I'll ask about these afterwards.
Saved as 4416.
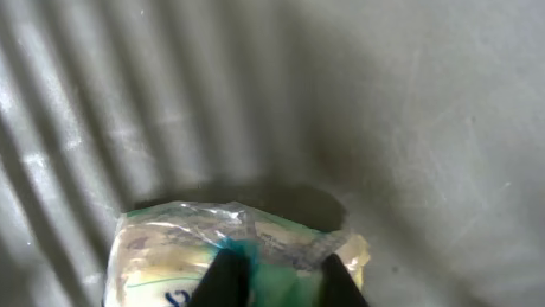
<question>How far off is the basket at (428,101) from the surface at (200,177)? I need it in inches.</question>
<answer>roughly 2.5 inches</answer>
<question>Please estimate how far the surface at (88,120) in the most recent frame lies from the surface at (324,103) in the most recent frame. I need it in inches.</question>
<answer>roughly 2.5 inches</answer>
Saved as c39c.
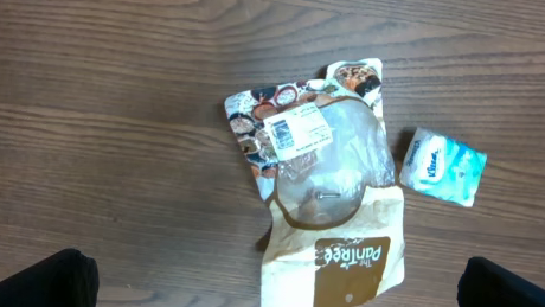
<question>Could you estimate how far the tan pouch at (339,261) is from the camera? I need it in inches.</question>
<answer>roughly 12.9 inches</answer>
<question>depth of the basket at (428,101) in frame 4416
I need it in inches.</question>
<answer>roughly 4.0 inches</answer>
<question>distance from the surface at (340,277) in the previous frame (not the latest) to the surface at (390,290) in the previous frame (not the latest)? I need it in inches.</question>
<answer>roughly 1.7 inches</answer>
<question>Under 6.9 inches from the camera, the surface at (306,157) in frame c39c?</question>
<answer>no</answer>
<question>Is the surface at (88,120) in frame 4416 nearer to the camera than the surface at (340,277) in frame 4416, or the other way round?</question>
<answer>the surface at (340,277) in frame 4416</answer>
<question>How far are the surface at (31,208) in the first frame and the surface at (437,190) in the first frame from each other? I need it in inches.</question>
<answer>roughly 4.5 inches</answer>
